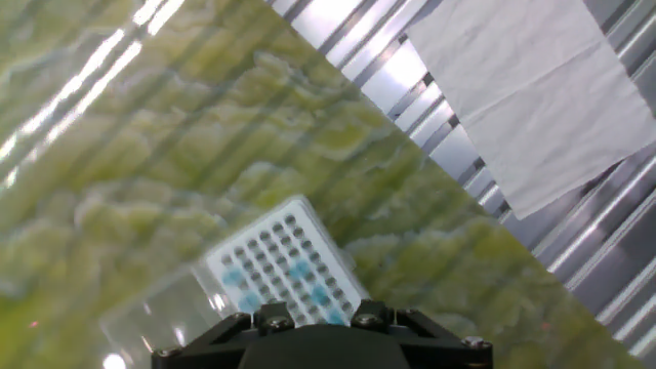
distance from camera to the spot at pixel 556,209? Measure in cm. 39.3 cm
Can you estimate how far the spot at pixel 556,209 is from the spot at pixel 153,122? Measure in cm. 34.7 cm
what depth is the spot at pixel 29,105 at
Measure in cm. 38.8 cm
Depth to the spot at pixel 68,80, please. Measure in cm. 38.8 cm
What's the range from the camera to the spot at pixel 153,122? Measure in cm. 38.9 cm
